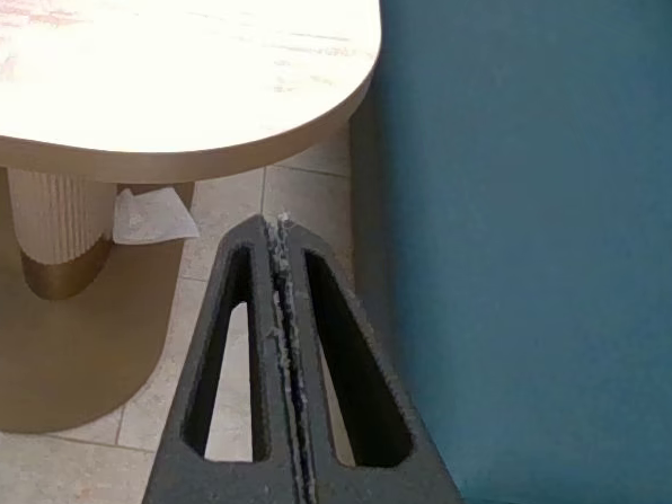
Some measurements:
**Question:** Which sits in front relative to the camera, the surface at <504, 11> or the seat at <608, 263>? Tell me briefly.
**Answer:** The seat at <608, 263>, I think.

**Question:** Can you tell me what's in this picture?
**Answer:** A black robot gripper points toward a tiled floor, with a round-edged table on a thick pedestal to the left, a crumpled white tissue or napkin beneath it, and a large teal surface on the right.

**Question:** Could you check which is nearer to the camera, the surface at <132, 392> or the surface at <581, 443>? Answer in a sentence.
**Answer:** The surface at <581, 443> is nearer.

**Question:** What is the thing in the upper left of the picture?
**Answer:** It's a table with a pale, rounded top.

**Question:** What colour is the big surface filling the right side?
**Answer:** Teal blue

**Question:** Estimate the camera's range to the surface at <407, 3>. Answer in a sentence.
**Answer:** That's 1088 mm.

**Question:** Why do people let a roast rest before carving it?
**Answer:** Resting helps the meat hold on to its juices when it's cut.

**Question:** Depth difference? the surface at <40, 352> vs. the surface at <47, 34>. Answer in a sentence.
**Answer:** I'd say 645 mm.

